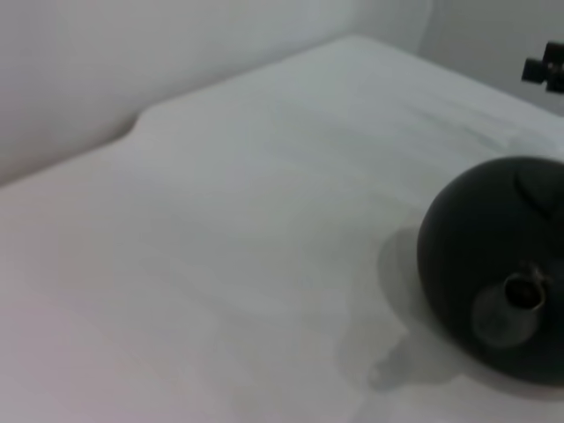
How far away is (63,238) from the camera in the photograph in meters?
0.307

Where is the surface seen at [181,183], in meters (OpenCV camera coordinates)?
(-0.066, -0.021, 0.370)

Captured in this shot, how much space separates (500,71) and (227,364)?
778 mm

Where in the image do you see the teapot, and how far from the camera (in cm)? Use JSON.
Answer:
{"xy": [494, 264], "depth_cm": 24.7}

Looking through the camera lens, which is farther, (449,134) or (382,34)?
(382,34)

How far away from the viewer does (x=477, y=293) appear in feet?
0.815

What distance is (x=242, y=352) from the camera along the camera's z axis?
0.875ft

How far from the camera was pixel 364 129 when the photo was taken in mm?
490

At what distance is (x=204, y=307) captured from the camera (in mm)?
285

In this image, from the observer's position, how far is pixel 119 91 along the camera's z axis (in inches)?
15.95

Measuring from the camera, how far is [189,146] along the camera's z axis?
0.411 metres

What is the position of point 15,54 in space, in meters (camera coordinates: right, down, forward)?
(-0.155, -0.095, 0.322)

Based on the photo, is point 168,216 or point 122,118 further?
point 122,118

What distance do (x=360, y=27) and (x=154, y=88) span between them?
382 millimetres

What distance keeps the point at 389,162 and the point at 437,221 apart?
6.71 inches

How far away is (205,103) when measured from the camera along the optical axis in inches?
18.58

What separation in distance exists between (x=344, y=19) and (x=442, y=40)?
32.0 centimetres

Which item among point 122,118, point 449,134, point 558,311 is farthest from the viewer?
point 449,134
